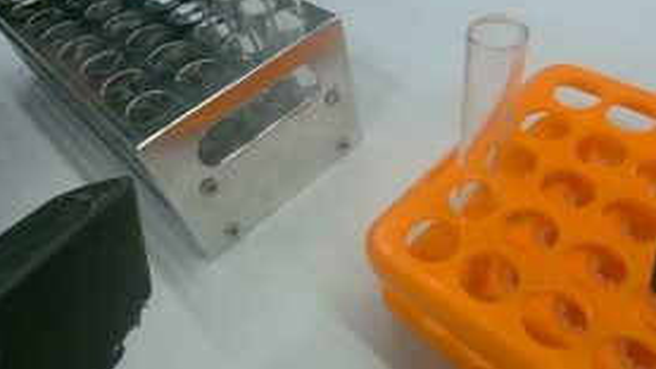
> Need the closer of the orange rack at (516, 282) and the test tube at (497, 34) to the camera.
the test tube
